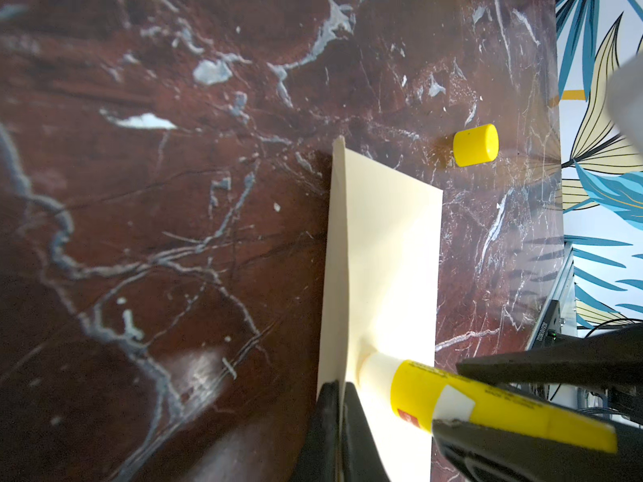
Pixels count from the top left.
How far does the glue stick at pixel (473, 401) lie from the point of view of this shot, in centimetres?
Roughly 9.7cm from the viewpoint.

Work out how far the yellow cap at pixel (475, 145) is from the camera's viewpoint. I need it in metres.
0.193m.

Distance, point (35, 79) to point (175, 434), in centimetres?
I'd say 9.9cm.

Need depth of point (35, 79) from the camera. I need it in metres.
It's roughly 0.069m from the lens.

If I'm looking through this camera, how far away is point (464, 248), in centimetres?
22.1cm or so.

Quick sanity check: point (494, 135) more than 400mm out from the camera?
No.

